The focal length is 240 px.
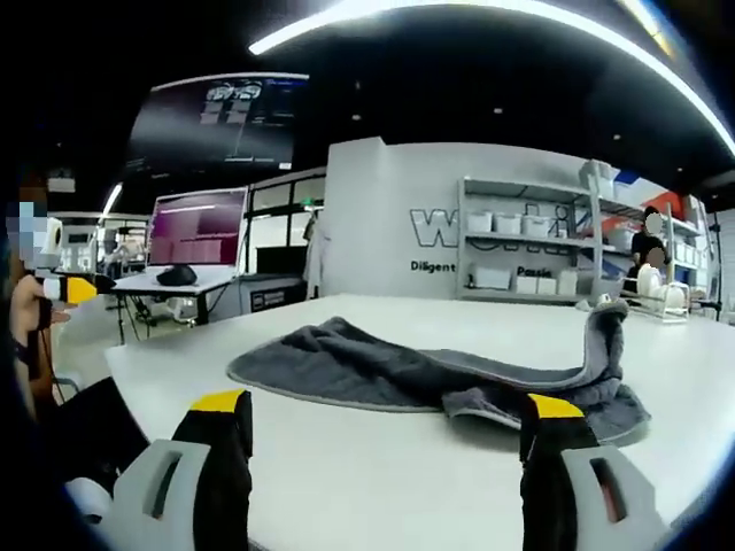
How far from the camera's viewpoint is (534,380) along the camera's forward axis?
26.4 cm

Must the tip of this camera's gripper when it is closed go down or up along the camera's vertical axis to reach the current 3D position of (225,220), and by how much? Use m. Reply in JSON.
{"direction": "up", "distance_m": 0.237}

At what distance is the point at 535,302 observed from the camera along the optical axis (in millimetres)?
2304

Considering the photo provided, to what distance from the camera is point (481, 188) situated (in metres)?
2.40

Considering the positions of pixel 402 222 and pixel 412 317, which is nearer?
pixel 412 317

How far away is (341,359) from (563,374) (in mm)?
337

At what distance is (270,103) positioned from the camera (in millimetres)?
505

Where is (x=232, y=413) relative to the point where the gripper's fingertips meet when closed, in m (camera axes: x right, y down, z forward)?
(-0.068, -0.006, -0.057)

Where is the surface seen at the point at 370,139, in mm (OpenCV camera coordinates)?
(-149, -1935, 2779)

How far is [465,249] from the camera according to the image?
2.74m

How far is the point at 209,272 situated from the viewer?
539 millimetres

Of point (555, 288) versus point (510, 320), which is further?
point (555, 288)

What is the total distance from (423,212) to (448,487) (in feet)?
9.76

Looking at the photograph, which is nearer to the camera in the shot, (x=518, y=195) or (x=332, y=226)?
(x=518, y=195)

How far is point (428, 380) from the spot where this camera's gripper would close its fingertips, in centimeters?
15.0

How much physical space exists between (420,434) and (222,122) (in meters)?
0.83

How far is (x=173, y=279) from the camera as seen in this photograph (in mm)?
334

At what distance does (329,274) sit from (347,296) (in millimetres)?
1835

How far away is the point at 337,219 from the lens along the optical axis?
116.74 inches

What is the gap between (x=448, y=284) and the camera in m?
2.85

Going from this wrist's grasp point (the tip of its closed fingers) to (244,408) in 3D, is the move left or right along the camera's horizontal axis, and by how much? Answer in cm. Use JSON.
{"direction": "left", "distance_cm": 6.9}

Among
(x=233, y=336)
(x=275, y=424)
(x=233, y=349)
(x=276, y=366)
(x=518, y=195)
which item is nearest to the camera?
(x=275, y=424)

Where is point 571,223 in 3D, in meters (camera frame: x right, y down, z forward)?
(2.408, -0.805, 2.323)

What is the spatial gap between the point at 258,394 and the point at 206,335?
31.3cm

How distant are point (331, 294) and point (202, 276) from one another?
259.3cm

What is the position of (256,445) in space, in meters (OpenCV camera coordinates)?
(-0.114, 0.146, 0.166)

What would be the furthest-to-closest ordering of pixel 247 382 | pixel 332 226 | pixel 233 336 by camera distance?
1. pixel 332 226
2. pixel 233 336
3. pixel 247 382
